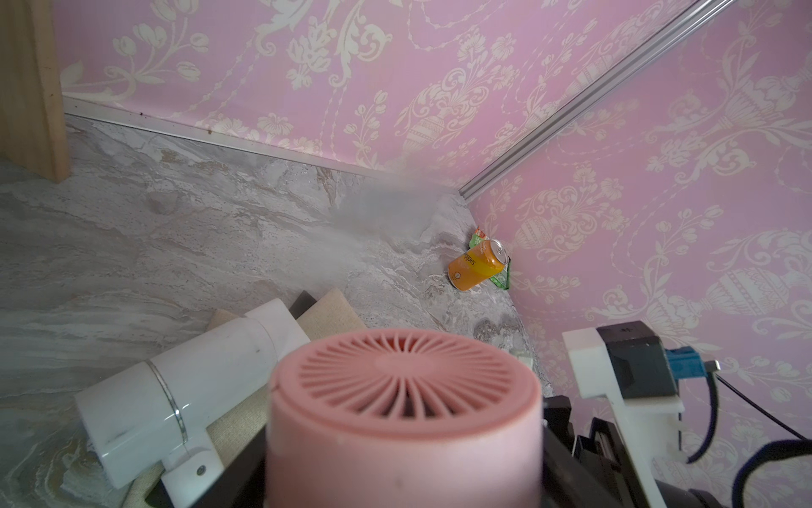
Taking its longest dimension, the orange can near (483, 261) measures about 0.120m.
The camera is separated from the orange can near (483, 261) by 0.543m.
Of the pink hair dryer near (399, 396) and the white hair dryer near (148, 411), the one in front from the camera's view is the pink hair dryer.
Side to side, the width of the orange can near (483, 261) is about 0.062m.
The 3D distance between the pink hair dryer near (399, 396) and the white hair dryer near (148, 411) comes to 0.218m.
